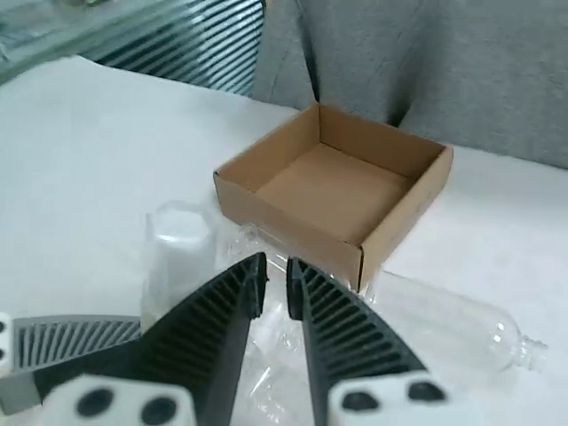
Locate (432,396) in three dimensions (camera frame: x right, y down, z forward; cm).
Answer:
(2.7, 3.5, 7.6)

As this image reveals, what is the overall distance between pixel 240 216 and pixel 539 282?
0.834 feet

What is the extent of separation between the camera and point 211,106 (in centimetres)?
53.8

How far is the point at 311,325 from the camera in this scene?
0.104 meters

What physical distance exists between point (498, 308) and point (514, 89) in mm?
228

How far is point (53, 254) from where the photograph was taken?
348 mm

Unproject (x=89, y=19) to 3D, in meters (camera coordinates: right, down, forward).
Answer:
(-0.410, -0.393, 0.810)

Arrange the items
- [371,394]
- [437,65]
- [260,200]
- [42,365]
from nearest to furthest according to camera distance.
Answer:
1. [371,394]
2. [42,365]
3. [260,200]
4. [437,65]

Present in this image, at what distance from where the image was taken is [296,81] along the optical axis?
0.504m

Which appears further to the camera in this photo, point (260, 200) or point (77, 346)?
point (260, 200)

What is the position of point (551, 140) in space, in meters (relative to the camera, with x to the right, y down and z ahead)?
(0.268, -0.075, 0.415)

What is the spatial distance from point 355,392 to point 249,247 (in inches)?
11.01

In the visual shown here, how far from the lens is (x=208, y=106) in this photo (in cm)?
53.9

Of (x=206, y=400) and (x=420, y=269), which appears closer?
(x=206, y=400)

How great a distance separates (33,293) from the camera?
319 millimetres

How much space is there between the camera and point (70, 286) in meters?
0.324

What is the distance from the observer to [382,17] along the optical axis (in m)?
0.417

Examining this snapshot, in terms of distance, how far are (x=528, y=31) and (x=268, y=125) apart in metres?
0.283

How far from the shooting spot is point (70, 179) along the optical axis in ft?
1.386

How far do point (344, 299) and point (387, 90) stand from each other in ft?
1.313

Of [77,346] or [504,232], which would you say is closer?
[77,346]

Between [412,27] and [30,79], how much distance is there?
553mm

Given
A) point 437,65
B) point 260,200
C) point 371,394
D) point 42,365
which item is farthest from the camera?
point 437,65
